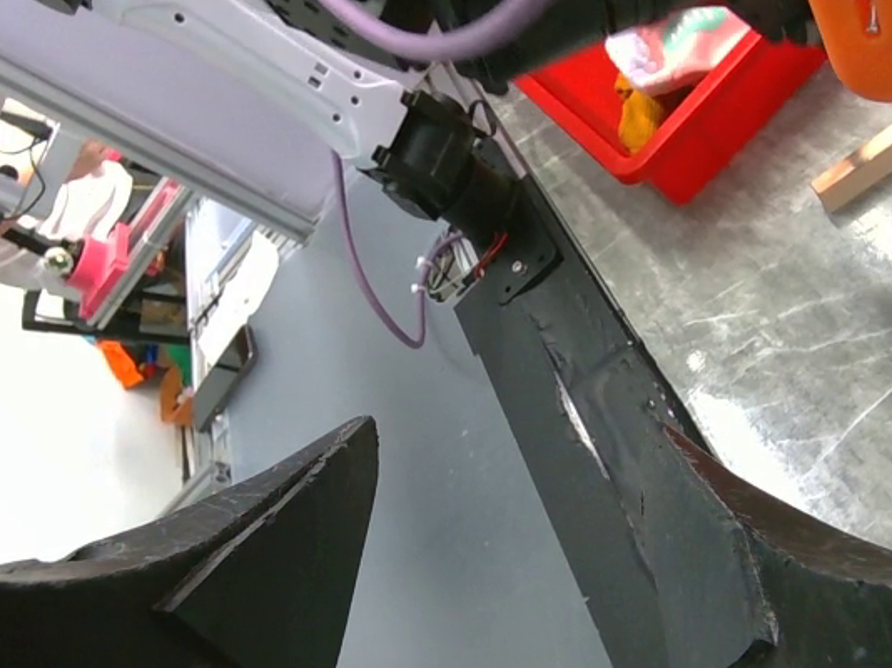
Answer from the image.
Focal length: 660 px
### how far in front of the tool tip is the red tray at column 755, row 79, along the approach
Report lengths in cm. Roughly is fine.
33cm

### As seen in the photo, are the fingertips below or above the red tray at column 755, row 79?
below

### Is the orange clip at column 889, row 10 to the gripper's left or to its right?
right

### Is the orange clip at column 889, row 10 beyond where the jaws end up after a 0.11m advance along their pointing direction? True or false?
true

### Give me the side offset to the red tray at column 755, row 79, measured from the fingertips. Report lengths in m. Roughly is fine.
right by 0.15m

